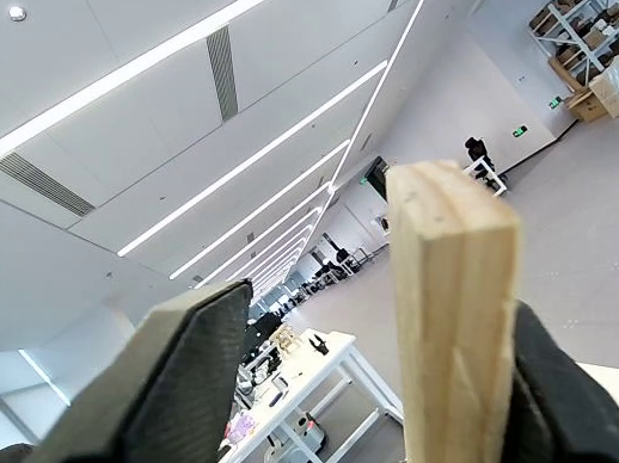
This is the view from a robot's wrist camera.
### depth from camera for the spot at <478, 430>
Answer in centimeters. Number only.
5.7

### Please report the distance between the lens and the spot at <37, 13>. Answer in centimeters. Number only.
189.2

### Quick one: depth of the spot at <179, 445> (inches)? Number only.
2.5

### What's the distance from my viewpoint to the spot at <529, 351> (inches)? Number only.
2.3

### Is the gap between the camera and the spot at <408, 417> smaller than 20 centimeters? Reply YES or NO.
YES

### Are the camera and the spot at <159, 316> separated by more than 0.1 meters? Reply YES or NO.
NO

